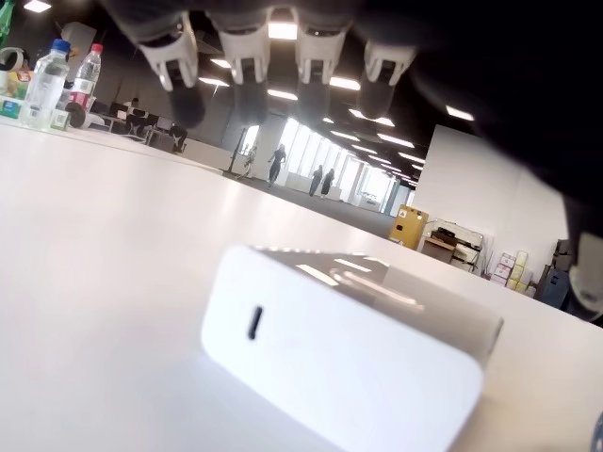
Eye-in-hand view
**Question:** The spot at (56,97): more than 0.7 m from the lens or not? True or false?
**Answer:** false

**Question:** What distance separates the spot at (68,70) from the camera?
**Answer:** It's 52 cm away.

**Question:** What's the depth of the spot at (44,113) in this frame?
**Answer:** The depth is 50 cm.

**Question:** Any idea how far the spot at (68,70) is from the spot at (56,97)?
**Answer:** My estimate is 5 cm.

